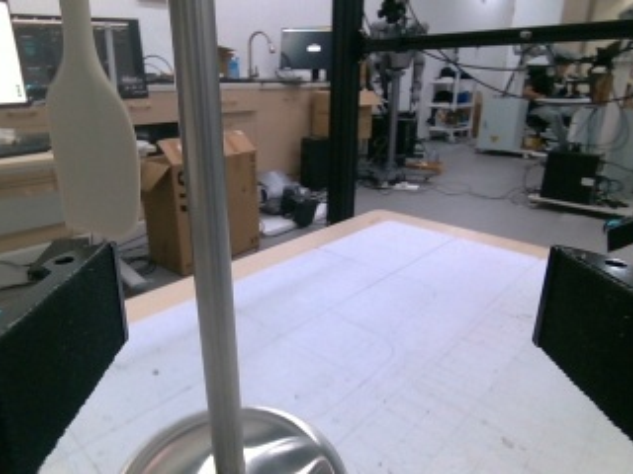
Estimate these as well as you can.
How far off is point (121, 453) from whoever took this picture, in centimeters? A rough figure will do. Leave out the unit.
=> 29
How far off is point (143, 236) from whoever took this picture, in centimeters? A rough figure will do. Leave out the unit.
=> 250
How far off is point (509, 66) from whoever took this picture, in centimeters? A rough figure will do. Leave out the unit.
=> 545
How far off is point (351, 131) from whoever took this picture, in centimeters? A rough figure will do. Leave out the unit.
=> 157
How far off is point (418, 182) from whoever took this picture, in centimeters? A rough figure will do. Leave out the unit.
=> 397
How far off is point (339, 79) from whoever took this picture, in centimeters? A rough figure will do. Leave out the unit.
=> 150
